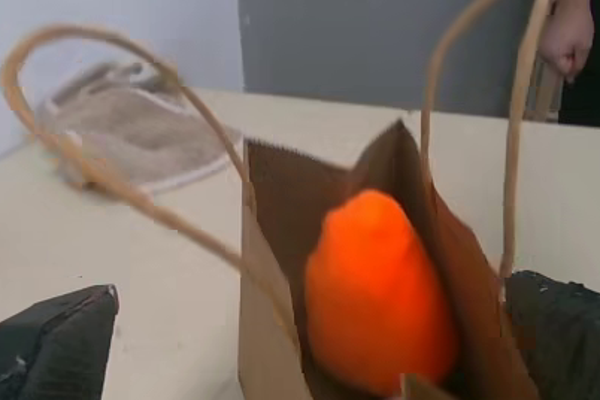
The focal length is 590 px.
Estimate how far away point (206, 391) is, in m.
0.343
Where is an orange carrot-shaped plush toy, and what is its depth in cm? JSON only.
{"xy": [378, 294], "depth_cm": 19.2}
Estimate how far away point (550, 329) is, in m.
0.085
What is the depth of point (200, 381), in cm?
35.0
